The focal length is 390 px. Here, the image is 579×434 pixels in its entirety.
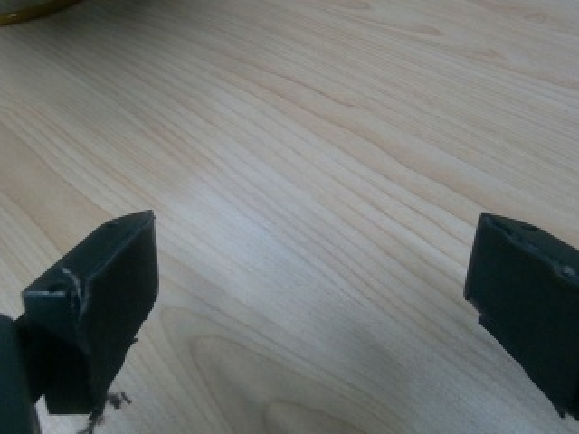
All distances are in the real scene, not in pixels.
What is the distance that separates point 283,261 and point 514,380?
81 mm

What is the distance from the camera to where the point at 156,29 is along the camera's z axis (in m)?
0.237

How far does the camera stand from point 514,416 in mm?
116

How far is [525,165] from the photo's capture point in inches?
6.98

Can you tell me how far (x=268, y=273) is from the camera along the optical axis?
0.457ft

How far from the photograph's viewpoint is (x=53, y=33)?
0.759ft

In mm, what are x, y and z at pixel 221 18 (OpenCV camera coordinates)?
(-43, -126, 247)

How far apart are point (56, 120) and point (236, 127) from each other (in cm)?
8.6

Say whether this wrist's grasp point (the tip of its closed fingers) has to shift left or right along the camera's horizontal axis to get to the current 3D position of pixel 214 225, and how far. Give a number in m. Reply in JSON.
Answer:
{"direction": "left", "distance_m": 0.033}

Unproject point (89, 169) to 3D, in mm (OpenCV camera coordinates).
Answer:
(-86, -21, 165)

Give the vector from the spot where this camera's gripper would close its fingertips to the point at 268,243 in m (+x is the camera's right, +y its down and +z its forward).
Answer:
(-0.012, 0.003, 0.034)

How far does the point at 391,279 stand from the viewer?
0.461 feet

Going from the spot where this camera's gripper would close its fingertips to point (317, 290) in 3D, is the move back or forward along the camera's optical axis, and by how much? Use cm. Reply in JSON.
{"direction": "forward", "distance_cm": 2.4}

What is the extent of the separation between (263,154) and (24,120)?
11.7cm

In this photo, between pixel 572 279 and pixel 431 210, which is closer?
pixel 572 279

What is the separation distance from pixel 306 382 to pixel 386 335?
0.030 meters

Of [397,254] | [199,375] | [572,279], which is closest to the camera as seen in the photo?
[572,279]

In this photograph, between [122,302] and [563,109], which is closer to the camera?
[122,302]

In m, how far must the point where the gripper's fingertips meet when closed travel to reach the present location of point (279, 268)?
0.032

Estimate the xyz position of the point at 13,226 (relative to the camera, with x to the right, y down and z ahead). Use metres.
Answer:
(-0.105, 0.004, 0.145)

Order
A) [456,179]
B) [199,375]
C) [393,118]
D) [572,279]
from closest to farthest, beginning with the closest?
1. [572,279]
2. [199,375]
3. [456,179]
4. [393,118]

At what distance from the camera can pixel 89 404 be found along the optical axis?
0.066m

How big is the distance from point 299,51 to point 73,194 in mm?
145

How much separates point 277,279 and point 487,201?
0.306 feet

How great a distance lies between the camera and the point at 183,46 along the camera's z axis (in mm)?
227

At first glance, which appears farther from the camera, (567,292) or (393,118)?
(393,118)

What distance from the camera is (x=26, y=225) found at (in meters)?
0.146
